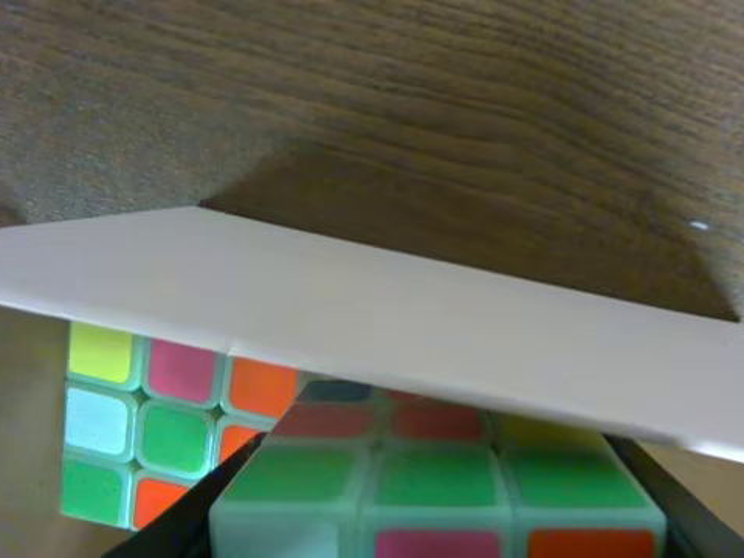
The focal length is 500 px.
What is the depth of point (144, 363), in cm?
11.6
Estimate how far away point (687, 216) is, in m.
0.158
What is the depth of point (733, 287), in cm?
16.2
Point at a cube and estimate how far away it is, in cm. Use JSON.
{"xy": [284, 512], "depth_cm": 6.1}
